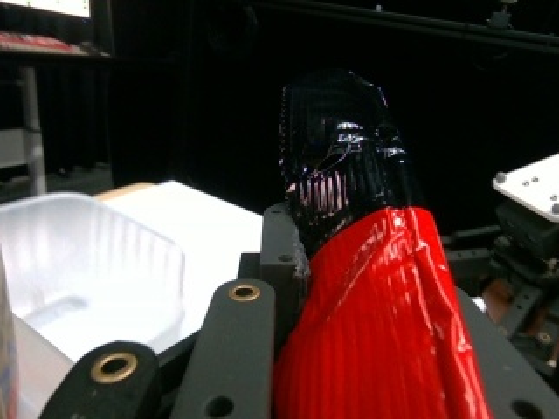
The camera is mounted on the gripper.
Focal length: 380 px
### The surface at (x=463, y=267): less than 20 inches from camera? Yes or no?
Yes.

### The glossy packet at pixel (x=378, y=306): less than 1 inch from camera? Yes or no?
No.

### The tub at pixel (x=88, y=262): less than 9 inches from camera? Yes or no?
No.

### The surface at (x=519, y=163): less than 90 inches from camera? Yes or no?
Yes.

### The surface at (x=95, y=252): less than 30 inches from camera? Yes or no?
Yes.

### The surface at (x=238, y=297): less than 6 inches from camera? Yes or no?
Yes.

